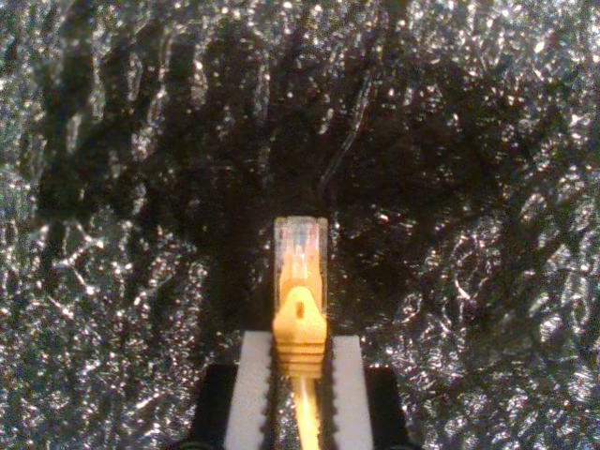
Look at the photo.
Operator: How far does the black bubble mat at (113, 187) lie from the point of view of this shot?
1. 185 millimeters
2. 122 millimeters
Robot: 2.
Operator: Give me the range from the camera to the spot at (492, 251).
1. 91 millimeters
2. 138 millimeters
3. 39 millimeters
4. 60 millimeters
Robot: 2.
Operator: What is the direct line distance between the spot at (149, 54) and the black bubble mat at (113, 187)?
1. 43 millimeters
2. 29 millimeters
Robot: 2.
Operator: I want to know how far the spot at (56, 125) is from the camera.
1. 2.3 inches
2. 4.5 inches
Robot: 2.
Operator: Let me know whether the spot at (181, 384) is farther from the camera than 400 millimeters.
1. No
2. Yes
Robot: 1.
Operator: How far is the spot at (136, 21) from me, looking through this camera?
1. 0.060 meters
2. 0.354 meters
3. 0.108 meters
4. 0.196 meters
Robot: 3.
